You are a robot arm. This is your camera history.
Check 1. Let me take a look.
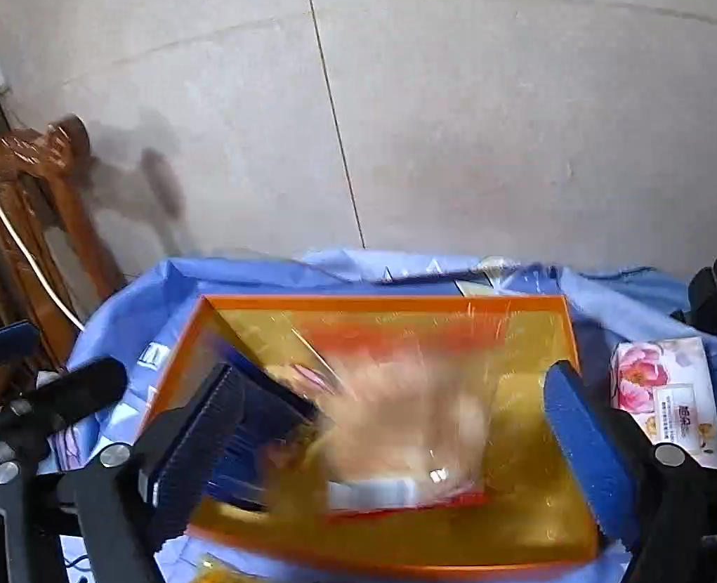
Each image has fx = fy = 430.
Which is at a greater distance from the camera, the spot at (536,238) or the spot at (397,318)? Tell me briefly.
The spot at (536,238) is deeper.

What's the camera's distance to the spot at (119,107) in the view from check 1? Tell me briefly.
It's 485 millimetres away.

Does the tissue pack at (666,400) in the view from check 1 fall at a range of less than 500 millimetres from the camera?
yes

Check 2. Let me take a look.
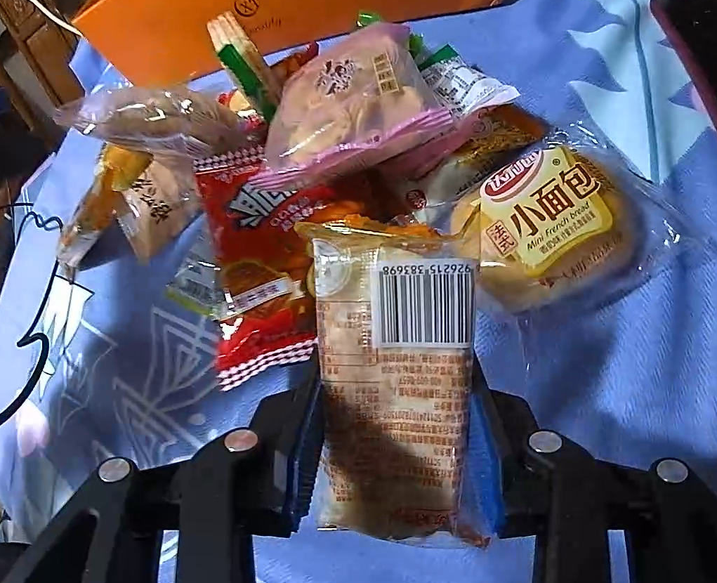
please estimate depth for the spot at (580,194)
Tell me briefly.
135 millimetres or so.

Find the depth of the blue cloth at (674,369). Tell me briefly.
The camera is 136 millimetres from the blue cloth at (674,369).

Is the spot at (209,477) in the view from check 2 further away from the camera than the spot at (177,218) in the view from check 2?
no

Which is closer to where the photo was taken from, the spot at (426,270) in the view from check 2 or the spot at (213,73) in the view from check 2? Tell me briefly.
The nearer one is the spot at (426,270) in the view from check 2.

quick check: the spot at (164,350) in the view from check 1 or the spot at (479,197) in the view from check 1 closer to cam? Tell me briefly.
The spot at (479,197) in the view from check 1 is nearer the lens.

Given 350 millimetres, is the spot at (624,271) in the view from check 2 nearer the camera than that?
yes

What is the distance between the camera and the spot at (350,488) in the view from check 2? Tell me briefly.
It's 105 millimetres away.

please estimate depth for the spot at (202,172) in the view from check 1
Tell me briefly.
Somewhere near 525 millimetres.

